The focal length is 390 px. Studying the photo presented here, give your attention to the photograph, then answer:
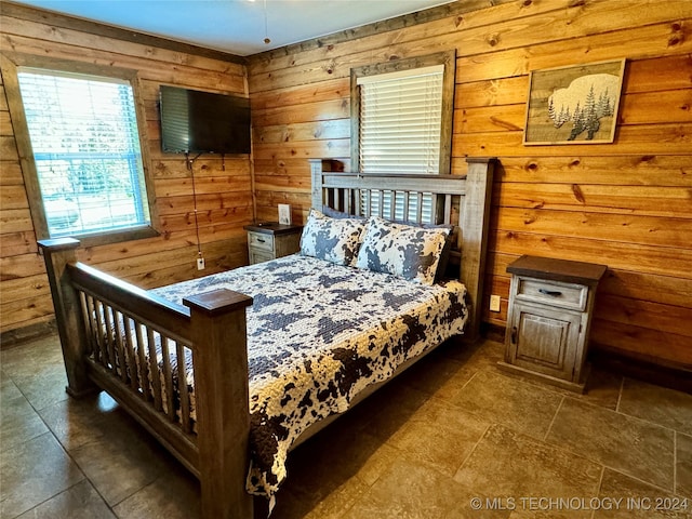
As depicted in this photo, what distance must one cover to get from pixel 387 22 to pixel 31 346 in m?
3.64

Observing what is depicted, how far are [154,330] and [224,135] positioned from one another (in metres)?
2.78

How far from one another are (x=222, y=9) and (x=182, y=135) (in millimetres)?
1167

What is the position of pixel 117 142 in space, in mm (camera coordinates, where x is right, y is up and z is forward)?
(-1946, 998, 3324)

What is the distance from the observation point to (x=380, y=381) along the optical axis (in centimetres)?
199

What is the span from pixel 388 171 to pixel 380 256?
88 centimetres

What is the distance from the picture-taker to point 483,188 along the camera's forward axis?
265 cm

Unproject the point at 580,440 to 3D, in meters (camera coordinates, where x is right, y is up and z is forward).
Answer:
(1.15, -0.89, 1.92)

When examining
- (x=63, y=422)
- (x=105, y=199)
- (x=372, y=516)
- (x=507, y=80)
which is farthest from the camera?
(x=105, y=199)

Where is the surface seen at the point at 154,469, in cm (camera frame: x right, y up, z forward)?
(-85, -93, 173)

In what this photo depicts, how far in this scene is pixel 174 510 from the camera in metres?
1.53

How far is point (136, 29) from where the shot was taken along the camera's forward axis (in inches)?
128

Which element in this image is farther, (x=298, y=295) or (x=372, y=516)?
(x=298, y=295)

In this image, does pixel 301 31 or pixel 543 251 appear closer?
pixel 543 251

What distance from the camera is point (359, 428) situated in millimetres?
2020

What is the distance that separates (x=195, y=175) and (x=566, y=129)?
10.5ft

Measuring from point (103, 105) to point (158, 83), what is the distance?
1.72 feet

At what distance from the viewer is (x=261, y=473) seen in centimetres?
134

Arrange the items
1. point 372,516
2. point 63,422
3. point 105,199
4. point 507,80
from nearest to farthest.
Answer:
point 372,516, point 63,422, point 507,80, point 105,199

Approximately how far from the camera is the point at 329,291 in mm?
2473

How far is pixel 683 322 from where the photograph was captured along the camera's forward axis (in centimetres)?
225

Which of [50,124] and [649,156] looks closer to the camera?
[649,156]

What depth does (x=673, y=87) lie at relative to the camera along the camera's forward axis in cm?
209
